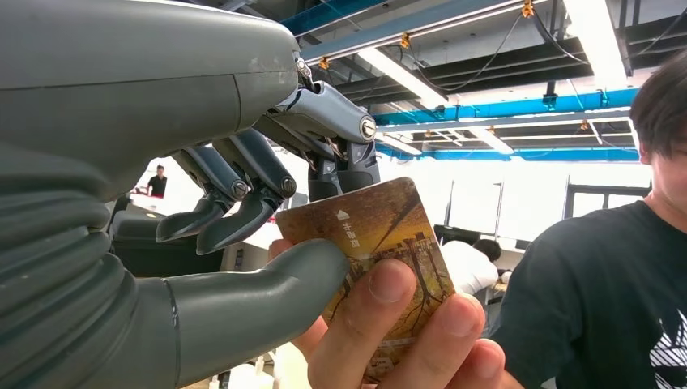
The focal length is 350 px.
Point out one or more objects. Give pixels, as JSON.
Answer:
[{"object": "card", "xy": [389, 223]}]

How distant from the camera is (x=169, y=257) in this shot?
0.692 m
